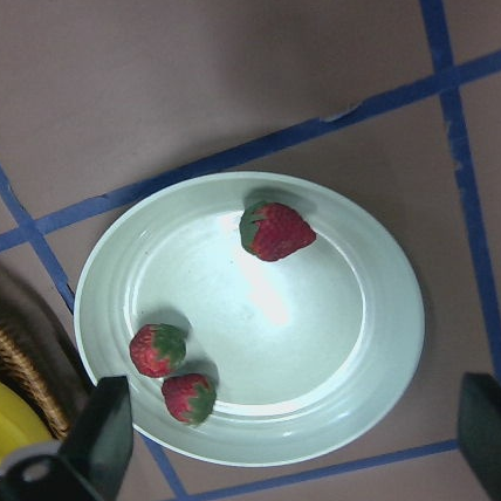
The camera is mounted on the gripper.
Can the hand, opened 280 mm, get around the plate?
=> yes
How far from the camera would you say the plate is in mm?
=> 325 mm
